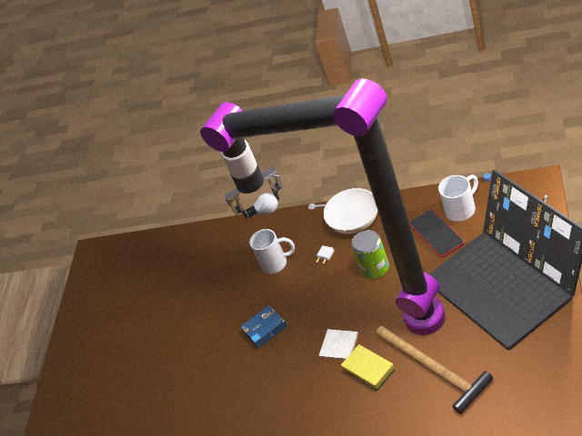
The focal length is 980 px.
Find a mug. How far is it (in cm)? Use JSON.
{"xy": [270, 251], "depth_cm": 253.8}
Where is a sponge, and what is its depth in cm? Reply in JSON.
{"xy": [367, 367], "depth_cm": 227.7}
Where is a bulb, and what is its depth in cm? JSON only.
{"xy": [263, 205], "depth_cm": 234.1}
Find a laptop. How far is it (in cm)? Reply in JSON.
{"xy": [514, 264], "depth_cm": 237.2}
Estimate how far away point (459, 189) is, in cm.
255.3
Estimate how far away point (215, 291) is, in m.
2.613
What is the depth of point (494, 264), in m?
2.389
